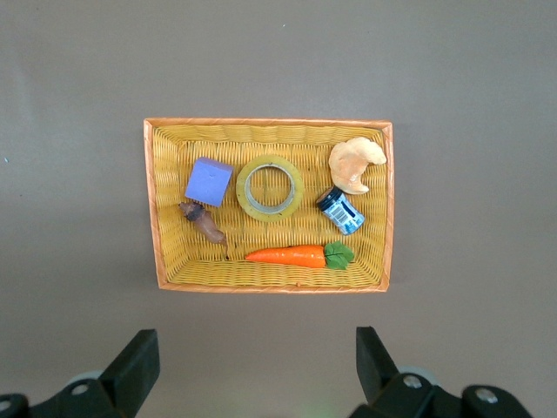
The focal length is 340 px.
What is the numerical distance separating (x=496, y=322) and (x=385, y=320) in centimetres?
21.9

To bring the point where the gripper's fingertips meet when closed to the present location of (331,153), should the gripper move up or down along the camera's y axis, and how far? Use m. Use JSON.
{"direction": "up", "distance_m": 0.157}

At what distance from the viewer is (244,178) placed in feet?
1.820

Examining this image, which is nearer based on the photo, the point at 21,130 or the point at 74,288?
the point at 21,130

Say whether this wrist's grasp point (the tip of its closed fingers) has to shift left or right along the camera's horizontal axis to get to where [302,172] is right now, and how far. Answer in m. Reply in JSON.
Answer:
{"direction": "right", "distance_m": 0.050}

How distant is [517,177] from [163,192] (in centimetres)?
62.9

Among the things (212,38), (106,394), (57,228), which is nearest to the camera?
(106,394)

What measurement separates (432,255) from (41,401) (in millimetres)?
817

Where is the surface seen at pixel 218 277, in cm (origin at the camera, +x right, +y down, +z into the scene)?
(-10.9, 11.7, 58.7)

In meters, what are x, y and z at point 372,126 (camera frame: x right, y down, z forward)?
(0.145, -0.133, 0.534)

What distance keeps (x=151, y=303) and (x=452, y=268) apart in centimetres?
57.5

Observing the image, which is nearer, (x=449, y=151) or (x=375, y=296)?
(x=449, y=151)

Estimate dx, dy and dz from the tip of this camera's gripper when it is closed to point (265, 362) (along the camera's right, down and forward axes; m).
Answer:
(-0.020, 0.240, 0.497)

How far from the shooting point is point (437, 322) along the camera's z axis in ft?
2.138

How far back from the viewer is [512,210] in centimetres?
61.8

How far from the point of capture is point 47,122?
58.8 centimetres

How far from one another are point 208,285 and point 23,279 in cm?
36.7

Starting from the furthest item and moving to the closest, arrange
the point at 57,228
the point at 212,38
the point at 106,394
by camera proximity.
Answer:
1. the point at 57,228
2. the point at 212,38
3. the point at 106,394

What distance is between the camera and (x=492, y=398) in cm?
9.3

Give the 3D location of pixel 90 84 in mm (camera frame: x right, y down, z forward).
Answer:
(-330, -219, 578)

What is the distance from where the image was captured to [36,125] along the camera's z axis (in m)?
0.589

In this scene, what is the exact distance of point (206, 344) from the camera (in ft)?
2.145

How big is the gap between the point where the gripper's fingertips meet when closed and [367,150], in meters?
0.427

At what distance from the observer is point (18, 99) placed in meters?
0.582

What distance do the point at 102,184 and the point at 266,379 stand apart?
487 millimetres

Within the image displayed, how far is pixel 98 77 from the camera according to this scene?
57.7 centimetres
